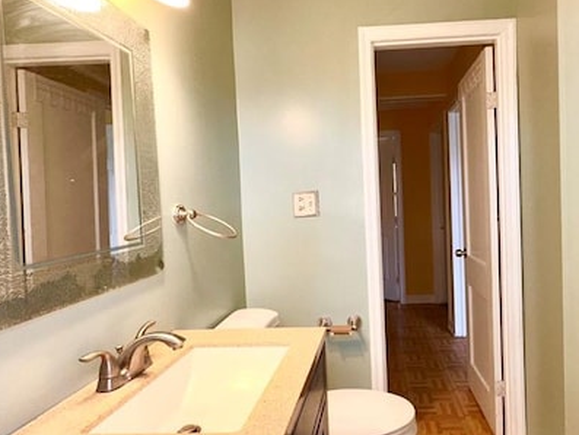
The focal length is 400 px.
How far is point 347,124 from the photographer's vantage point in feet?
6.25

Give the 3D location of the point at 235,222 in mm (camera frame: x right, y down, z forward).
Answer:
(-235, 23, 1963)

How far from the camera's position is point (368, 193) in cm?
189

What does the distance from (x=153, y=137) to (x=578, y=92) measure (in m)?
1.24

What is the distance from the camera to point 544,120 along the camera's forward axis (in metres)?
1.45

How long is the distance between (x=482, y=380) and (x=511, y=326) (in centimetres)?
52

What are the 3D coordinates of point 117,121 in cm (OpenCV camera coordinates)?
(-43, -25, 113)

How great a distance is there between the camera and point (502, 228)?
175 centimetres

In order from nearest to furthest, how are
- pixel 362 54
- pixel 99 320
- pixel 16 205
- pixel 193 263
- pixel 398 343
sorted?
pixel 16 205
pixel 99 320
pixel 193 263
pixel 362 54
pixel 398 343

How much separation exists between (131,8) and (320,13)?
3.29 ft

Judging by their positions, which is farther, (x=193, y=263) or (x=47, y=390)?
(x=193, y=263)

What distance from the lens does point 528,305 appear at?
65.5 inches

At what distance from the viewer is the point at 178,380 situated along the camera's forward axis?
1090 mm

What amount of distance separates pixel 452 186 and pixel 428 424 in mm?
1884

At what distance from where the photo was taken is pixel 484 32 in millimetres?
1731

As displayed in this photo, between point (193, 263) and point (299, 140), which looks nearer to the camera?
point (193, 263)

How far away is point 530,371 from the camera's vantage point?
1683 millimetres

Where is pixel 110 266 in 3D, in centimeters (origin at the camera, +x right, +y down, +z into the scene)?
(-43, 12, 108)

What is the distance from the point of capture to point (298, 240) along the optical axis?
78.6 inches

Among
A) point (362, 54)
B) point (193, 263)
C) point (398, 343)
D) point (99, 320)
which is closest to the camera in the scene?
point (99, 320)

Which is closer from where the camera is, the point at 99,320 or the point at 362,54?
the point at 99,320

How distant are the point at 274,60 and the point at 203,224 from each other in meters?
0.90

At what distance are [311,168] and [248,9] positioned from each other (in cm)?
83
